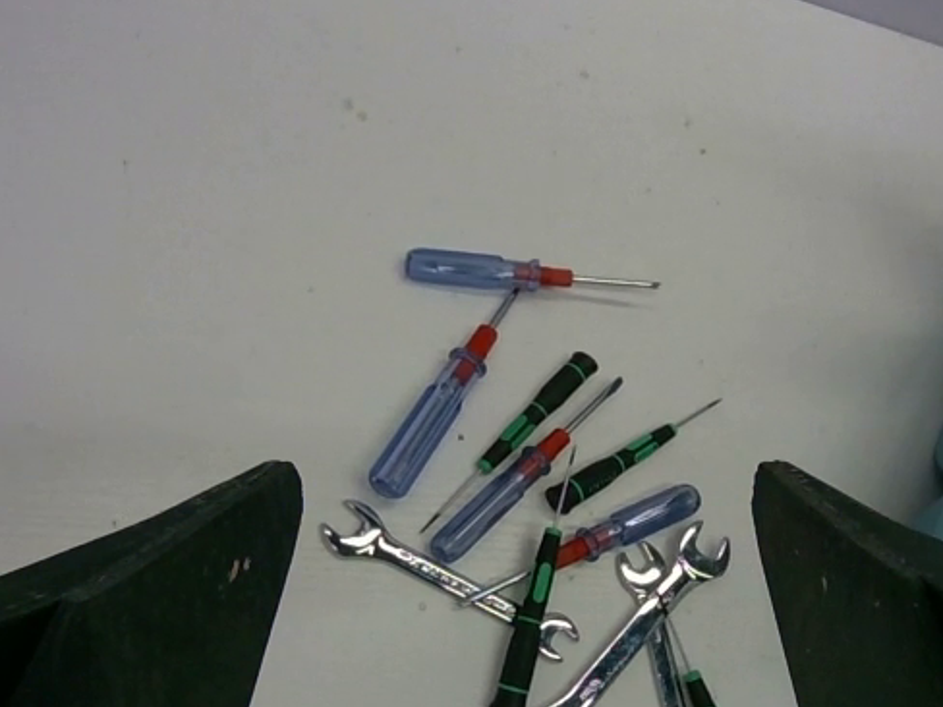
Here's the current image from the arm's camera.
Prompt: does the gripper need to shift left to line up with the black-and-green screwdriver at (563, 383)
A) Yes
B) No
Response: B

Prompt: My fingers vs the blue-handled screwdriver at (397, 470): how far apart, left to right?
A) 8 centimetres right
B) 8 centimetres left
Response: B

